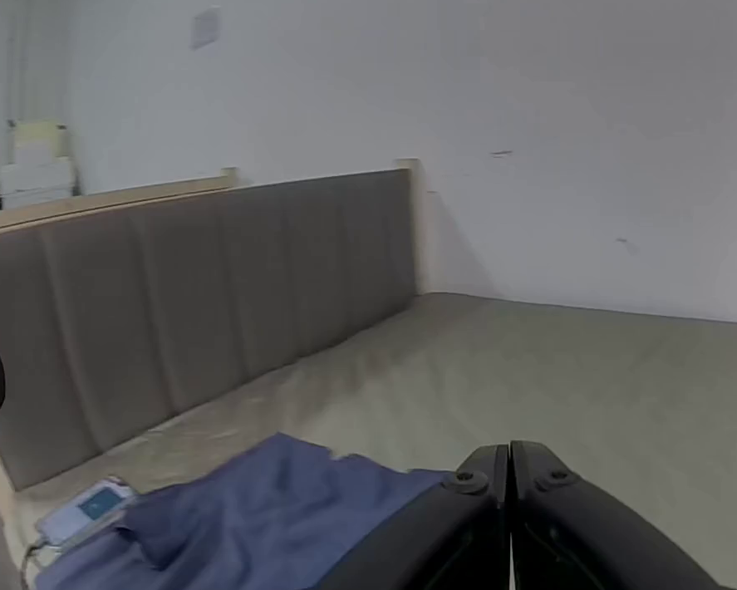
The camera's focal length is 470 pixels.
Find the distance between pixel [677, 13] and the camera. Give it in meters. No need to be exact.
0.8
how about pixel [410, 96], is it farther than 0.82 metres from the camera
Write 1 for yes and 0 for no.
1
distance camera pixel [387, 8]
Give it in meters. No need to be exact.
1.3
